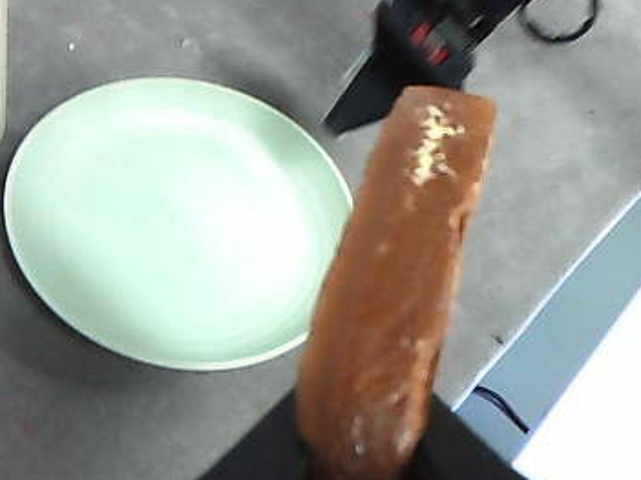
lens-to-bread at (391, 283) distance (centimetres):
9.7
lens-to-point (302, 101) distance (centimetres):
58.7
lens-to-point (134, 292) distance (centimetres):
46.3
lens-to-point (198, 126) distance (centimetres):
53.5
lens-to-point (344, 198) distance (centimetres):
53.7
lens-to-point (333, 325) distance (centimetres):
9.7
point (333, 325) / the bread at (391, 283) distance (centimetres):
0.8
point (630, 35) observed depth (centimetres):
75.5
